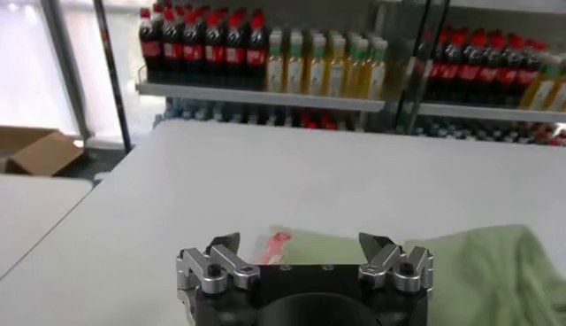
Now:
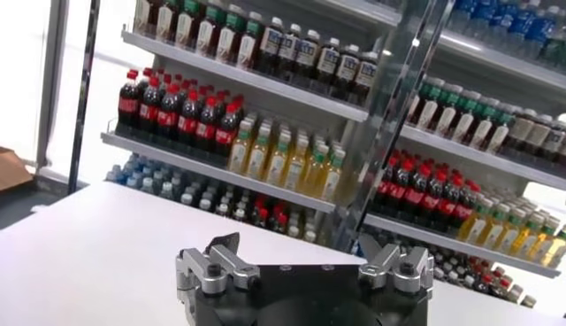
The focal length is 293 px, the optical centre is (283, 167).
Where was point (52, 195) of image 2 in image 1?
[105, 163]
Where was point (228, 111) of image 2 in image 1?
[253, 28]
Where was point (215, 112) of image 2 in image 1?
[240, 32]
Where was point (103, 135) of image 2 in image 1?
[137, 86]
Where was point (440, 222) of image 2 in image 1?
[500, 95]
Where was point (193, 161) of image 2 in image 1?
[231, 91]
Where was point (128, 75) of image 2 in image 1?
[142, 15]
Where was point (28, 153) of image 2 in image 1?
[71, 128]
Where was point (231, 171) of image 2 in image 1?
[271, 92]
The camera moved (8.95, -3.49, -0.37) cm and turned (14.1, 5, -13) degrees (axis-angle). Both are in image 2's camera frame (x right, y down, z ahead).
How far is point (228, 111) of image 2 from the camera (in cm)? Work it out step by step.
In image 1: (253, 28)
Lens distortion: small
With the camera's turn undone = (253, 28) rotated by (-14.1, -5, 13) degrees = (253, 102)
Disparity in x = 253 − 228 = 25 px
Pixels from centre = 253 − 283 = -30 px
Depth = (focal length × move right − pixels from centre × move ahead) / disparity = (293 × 8.95 − (-30) × (-0.37)) / 25 = (2622.35 − 11.1) / 25 = 2611.25 / 25 = 104.5 cm
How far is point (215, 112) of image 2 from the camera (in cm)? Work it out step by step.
In image 1: (240, 32)
Lens distortion: small
With the camera's turn undone = (240, 32) rotated by (-14.1, -5, 13) degrees = (240, 102)
Disparity in x = 240 − 215 = 25 px
Pixels from centre = 240 − 283 = -43 px
Depth = (focal length × move right − pixels from centre × move ahead) / disparity = (293 × 8.95 − (-43) × (-0.37)) / 25 = (2622.35 − 15.91) / 25 = 2606.44 / 25 = 104.3 cm
